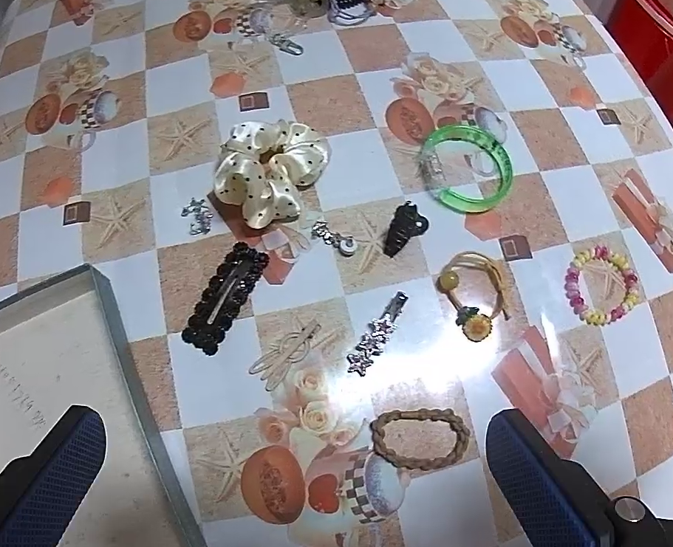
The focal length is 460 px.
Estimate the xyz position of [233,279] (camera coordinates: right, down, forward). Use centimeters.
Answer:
(-7.2, 0.4, 31.1)

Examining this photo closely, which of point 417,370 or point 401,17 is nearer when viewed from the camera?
point 417,370

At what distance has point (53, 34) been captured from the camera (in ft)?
1.336

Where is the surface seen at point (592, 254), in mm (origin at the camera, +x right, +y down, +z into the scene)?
(211, -16, 333)

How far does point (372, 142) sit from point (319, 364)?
185mm

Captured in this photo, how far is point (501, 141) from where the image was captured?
1.220ft

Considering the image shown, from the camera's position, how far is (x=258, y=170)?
29.4cm

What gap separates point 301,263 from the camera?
32.6 centimetres

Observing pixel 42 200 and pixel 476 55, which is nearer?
pixel 42 200

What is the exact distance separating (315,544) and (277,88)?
365mm

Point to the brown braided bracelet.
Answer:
(419,438)

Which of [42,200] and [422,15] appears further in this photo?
[422,15]

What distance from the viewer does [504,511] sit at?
270mm

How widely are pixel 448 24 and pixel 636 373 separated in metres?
0.381

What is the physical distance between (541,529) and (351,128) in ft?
1.113

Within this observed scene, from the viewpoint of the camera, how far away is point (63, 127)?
0.359 metres

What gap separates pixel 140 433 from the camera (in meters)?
0.273

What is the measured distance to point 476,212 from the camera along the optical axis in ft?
1.133

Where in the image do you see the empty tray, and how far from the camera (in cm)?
(134, 402), 26.0 cm
